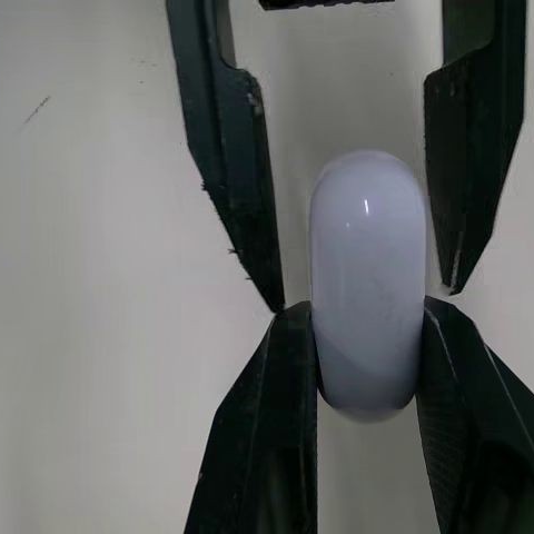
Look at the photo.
**What width must the gripper clear to close on the white earbud?**
20 mm.

**What would the white earbud measure tip to tip?
(A) 104 mm
(B) 49 mm**
B

**please estimate depth for the white earbud
(A) 73 mm
(B) 44 mm
(C) 120 mm
(D) 27 mm**
A

